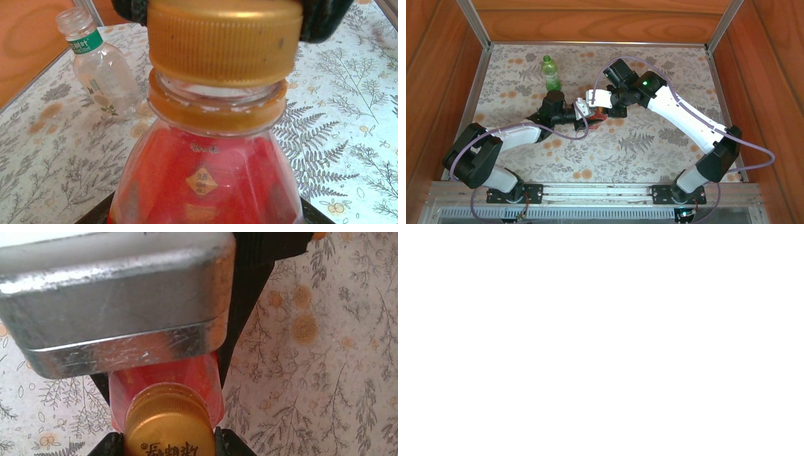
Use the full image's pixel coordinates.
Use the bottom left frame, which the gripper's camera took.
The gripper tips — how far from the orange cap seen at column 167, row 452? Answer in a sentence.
Measured from the fingertips, the orange cap seen at column 167, row 452 is 8mm away.

